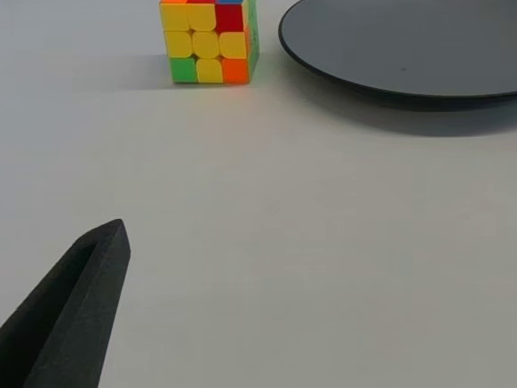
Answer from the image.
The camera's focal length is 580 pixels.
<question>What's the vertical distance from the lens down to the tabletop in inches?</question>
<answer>around 7.1 inches</answer>
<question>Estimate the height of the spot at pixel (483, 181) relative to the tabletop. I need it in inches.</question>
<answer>around 0.0 inches</answer>
